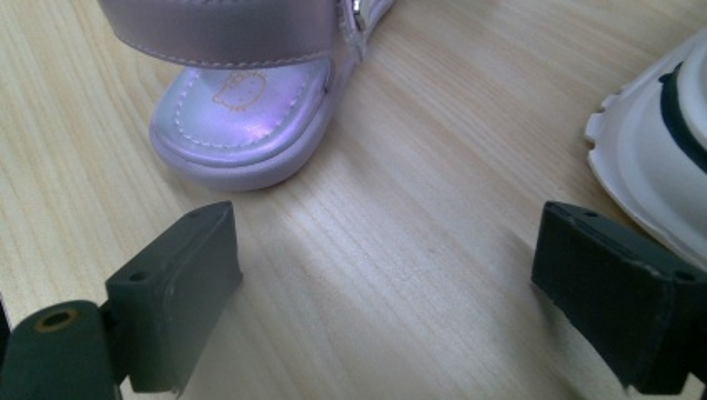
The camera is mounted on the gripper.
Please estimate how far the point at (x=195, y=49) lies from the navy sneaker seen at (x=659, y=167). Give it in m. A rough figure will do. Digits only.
0.12
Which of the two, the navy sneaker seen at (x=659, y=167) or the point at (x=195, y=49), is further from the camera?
navy sneaker seen at (x=659, y=167)
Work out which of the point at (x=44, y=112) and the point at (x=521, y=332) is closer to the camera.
point at (x=521, y=332)
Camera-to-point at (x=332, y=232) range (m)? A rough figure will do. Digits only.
0.11
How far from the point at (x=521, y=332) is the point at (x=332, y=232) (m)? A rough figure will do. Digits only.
0.06
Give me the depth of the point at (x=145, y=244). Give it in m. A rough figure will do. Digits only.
0.11
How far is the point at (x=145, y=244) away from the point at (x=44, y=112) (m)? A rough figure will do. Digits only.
0.07
